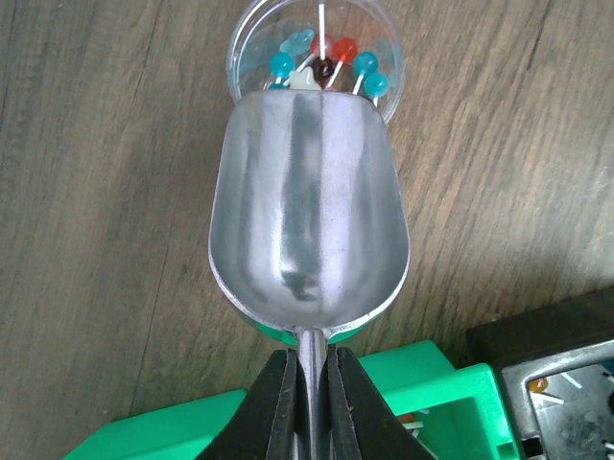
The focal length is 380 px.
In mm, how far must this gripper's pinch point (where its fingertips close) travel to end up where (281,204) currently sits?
50

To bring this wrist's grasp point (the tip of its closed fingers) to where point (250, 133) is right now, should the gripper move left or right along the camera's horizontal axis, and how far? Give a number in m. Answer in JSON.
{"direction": "left", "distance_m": 0.021}

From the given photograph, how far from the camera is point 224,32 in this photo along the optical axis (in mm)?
237

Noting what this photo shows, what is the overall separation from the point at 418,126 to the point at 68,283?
0.25 m

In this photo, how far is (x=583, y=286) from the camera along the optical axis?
22.1cm

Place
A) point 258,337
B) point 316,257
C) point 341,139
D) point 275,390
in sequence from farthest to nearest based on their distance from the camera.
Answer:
point 258,337, point 341,139, point 316,257, point 275,390

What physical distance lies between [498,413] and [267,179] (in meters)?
0.13

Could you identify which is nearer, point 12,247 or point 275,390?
point 275,390

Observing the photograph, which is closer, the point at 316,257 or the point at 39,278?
the point at 316,257

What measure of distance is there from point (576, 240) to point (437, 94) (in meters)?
0.12

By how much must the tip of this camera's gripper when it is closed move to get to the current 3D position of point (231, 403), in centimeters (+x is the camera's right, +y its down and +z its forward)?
(-4.6, 6.4, 12.1)

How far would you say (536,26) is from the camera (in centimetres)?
21.9

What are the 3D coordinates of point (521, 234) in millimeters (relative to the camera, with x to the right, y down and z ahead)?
(126, 1, 223)

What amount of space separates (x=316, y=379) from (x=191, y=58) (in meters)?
0.23

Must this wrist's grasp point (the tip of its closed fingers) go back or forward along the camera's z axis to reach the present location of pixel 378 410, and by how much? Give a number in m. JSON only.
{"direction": "back", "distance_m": 0.032}

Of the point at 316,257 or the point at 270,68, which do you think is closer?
the point at 316,257

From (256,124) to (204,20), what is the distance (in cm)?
15.2

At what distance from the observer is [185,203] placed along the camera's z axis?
242 mm

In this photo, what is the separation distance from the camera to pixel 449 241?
227 millimetres

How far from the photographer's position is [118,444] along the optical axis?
7.89 inches

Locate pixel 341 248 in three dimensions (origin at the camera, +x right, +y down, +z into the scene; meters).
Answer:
(0.009, 0.005, 0.112)

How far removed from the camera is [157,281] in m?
0.24

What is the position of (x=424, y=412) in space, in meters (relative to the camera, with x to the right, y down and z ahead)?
(0.067, 0.106, 0.221)

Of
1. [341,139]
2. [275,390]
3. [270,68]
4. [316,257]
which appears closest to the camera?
[275,390]

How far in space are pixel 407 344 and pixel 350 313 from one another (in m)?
0.14

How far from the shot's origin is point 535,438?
14.8 centimetres

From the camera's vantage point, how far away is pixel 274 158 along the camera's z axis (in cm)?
12.6
